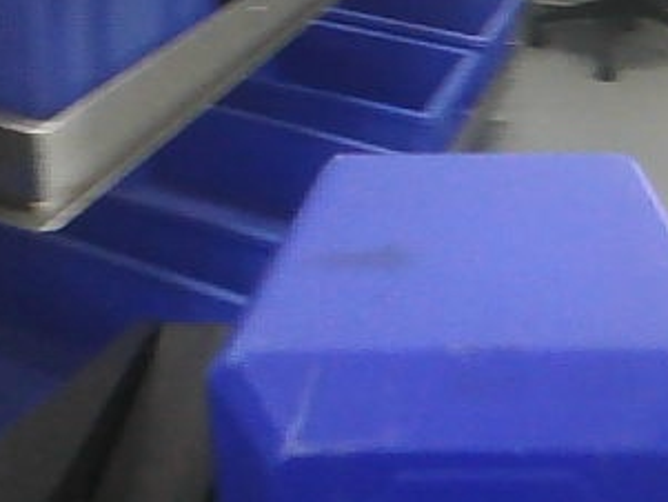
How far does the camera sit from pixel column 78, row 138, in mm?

953 mm

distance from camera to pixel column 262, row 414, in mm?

83 mm

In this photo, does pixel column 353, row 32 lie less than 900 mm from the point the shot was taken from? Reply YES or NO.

NO

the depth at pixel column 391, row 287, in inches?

3.8 in

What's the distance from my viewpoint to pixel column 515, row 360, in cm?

8.4 cm

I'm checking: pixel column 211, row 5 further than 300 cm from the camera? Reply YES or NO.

NO

